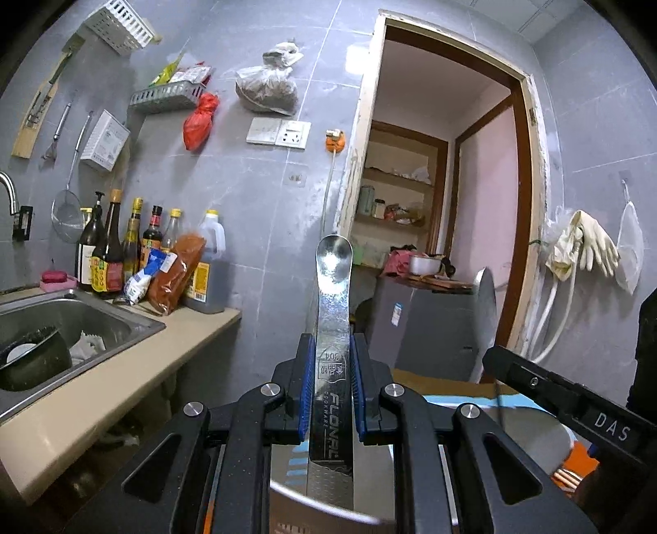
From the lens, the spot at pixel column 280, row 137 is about 24.0 inches away.
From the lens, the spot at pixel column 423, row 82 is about 54.3 inches away.
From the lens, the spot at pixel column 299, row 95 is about 23.6 inches away.
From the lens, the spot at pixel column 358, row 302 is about 75.5 inches away.
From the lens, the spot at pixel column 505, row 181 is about 42.0 inches away.
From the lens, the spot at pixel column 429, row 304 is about 41.0 inches away.
